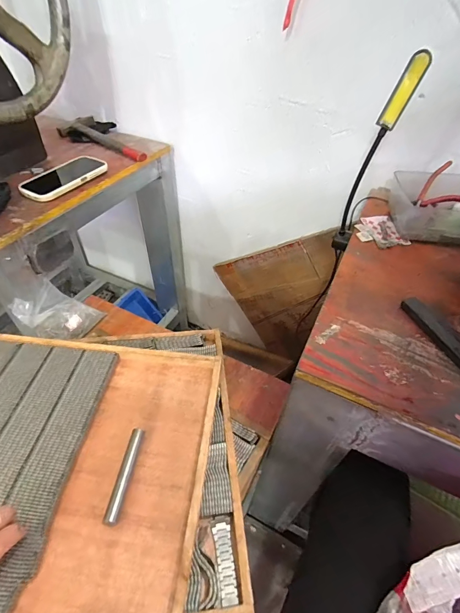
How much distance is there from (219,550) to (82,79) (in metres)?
1.066

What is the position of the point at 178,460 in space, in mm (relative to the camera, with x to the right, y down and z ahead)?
(-69, 206, 433)

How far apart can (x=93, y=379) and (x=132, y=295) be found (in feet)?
2.431

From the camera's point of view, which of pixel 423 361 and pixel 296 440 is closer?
pixel 423 361

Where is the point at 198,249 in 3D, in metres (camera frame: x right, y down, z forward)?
(-0.099, -0.182, 1.033)

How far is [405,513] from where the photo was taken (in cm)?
48.0

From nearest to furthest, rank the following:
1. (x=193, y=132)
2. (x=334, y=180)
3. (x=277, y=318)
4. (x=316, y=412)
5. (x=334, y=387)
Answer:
(x=334, y=387) < (x=316, y=412) < (x=334, y=180) < (x=193, y=132) < (x=277, y=318)

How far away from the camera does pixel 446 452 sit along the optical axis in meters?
0.336

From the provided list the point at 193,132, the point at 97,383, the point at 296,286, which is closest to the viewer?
the point at 97,383

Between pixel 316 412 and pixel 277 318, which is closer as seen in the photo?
pixel 316 412

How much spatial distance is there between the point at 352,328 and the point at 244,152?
554 mm

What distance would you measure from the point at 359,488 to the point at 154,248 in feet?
2.775

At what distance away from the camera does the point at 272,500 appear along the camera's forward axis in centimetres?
72.4

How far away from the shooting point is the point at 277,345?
3.737ft

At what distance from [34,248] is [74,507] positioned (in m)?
0.417

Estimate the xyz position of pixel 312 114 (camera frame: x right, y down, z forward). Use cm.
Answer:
(16.8, -39.0, 65.7)

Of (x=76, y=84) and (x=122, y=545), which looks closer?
(x=122, y=545)

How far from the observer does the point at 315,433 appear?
16.92 inches

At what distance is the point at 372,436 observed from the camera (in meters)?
0.374

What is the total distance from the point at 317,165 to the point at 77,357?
0.614m

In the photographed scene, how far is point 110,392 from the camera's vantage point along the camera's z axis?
503 mm

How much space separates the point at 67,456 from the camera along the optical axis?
1.388ft

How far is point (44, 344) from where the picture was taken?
21.13 inches
